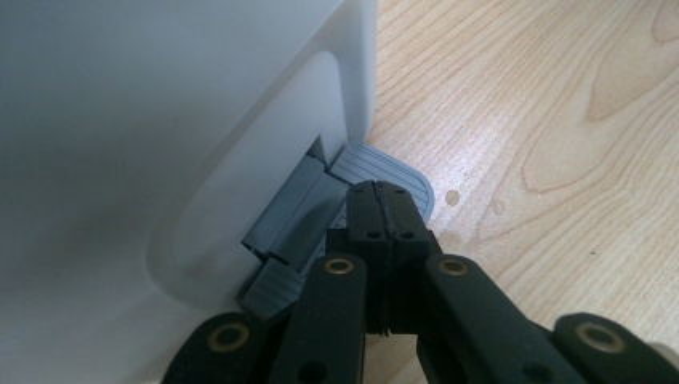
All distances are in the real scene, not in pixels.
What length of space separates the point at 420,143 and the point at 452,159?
0.014m

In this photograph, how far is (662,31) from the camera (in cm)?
15.3

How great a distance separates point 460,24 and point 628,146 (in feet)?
0.290

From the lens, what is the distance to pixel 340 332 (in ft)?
0.173

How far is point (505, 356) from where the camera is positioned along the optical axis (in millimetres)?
48

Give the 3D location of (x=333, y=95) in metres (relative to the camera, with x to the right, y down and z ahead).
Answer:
(-0.002, -0.028, 0.100)

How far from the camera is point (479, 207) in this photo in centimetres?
12.5

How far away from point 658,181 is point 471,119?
68 mm

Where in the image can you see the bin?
[160, 120]

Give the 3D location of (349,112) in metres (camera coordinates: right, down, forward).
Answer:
(0.003, -0.026, 0.112)

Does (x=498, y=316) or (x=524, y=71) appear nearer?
(x=498, y=316)

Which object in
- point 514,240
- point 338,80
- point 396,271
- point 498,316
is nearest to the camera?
point 498,316

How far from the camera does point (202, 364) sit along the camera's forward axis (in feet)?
0.168

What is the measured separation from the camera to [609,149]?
130mm

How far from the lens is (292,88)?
0.080 metres

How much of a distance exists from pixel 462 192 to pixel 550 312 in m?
0.047

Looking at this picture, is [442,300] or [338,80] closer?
[442,300]

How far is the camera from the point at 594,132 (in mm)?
134
